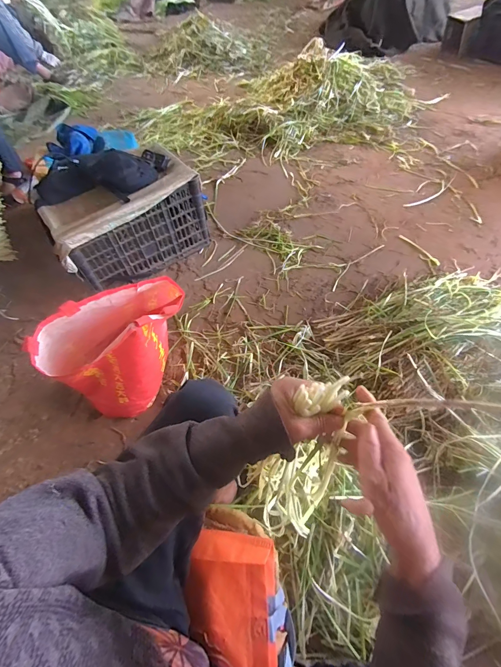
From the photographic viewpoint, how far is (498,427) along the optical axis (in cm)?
81.6

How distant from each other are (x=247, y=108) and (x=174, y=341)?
5.006 feet

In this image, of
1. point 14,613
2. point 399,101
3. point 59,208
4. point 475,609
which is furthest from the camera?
point 399,101

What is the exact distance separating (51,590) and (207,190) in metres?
1.530

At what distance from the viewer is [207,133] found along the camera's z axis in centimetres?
183.1

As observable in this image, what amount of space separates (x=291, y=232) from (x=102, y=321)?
33.53 inches

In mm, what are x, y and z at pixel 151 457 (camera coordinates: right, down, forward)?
(-113, 143, 360)

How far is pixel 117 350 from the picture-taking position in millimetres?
717

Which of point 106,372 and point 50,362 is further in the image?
point 106,372

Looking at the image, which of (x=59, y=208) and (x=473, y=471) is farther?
(x=59, y=208)

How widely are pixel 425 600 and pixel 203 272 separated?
1.117 m

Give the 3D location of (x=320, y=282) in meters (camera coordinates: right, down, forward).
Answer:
(0.261, -0.189, 1.165)

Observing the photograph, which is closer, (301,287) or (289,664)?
(289,664)

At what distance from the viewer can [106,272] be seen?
1104 mm

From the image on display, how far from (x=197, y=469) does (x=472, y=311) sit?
0.967 metres

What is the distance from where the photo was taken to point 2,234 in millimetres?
1028

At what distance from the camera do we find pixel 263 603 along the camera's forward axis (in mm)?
466

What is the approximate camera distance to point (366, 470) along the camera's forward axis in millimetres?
286

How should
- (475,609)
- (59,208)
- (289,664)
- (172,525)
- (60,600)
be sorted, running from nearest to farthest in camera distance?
(60,600) → (172,525) → (289,664) → (475,609) → (59,208)

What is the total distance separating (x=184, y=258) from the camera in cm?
125.0

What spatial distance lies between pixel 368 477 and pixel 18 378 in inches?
43.98

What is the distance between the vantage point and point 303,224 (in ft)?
4.409

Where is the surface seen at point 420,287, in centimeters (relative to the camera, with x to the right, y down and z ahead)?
(58.0, -15.6, 107.5)
